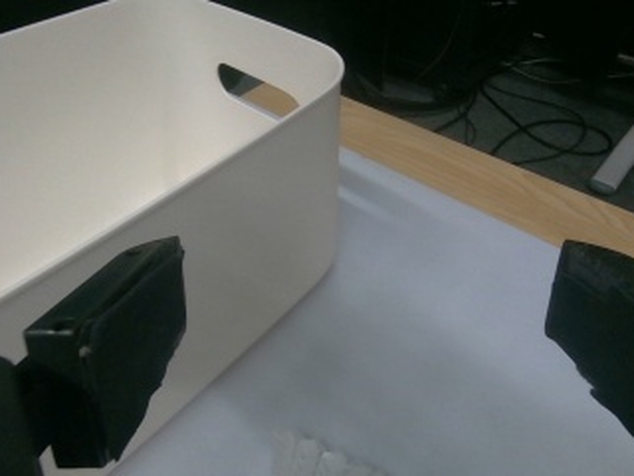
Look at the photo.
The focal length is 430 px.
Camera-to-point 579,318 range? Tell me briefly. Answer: 8.0 cm, roughly.
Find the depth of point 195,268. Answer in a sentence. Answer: It's roughly 17.7 cm from the lens.
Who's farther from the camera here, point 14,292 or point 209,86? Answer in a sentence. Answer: Point 209,86 is further.
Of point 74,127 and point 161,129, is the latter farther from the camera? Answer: Yes.
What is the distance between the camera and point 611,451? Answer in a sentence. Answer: It's about 21.9 cm away.
